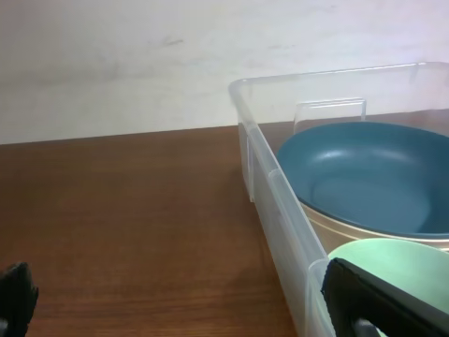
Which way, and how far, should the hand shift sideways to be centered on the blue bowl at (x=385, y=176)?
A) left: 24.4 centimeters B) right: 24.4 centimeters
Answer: B
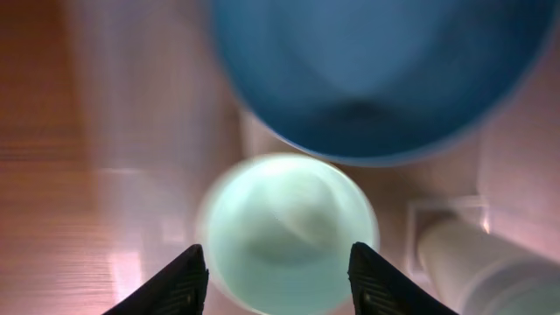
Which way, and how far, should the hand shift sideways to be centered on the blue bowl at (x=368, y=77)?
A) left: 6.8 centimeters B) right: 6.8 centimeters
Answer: B
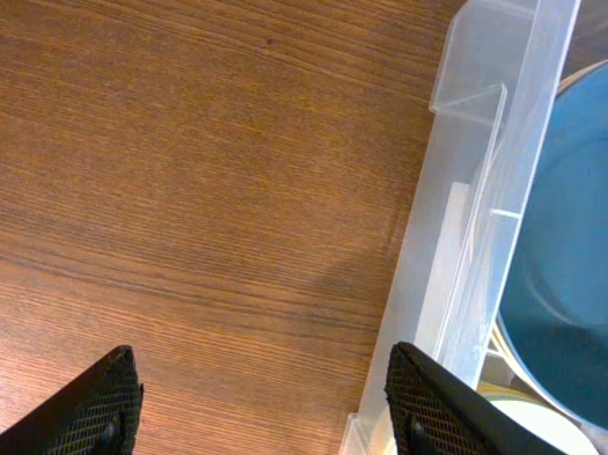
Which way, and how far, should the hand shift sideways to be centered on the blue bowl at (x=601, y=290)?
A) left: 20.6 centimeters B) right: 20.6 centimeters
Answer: B
